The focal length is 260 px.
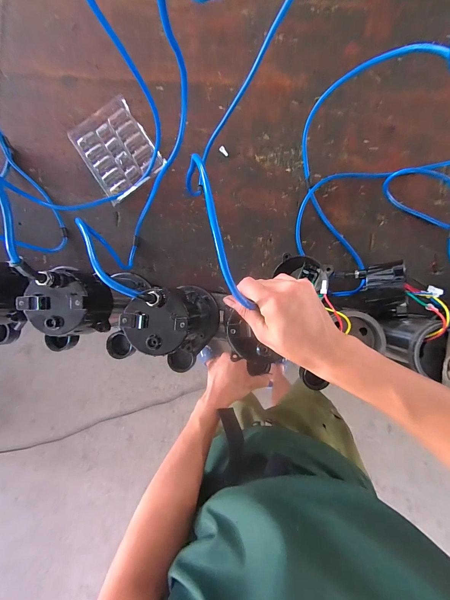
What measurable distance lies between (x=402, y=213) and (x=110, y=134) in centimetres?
62.5

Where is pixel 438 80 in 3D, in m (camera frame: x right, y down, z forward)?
(0.419, -0.430, 0.518)

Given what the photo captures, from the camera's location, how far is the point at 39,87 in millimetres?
584

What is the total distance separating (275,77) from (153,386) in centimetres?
137.0

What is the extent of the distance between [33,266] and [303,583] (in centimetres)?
67.6

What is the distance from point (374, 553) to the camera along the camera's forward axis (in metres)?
0.23

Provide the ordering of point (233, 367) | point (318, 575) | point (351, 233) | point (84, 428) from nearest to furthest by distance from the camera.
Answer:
point (318, 575)
point (233, 367)
point (351, 233)
point (84, 428)

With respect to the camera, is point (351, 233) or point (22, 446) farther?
point (22, 446)

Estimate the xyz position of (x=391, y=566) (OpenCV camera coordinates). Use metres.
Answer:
(0.138, 0.221, 0.219)

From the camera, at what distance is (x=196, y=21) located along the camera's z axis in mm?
562

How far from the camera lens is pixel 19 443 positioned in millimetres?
1473

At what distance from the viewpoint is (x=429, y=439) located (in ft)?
0.81

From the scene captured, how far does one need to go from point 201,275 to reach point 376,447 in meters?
1.56

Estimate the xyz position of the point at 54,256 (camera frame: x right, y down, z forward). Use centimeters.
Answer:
(-37.6, -9.6, 58.3)

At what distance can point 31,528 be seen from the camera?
59.21 inches

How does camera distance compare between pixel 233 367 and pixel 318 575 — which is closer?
pixel 318 575

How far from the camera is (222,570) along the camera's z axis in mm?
263

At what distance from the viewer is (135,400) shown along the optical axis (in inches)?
56.12

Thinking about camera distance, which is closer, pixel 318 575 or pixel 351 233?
pixel 318 575

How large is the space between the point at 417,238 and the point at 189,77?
1.893 ft

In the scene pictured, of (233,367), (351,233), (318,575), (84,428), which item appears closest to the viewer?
(318,575)

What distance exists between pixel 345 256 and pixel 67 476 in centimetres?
180.3

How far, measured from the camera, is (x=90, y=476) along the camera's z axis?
4.808 ft
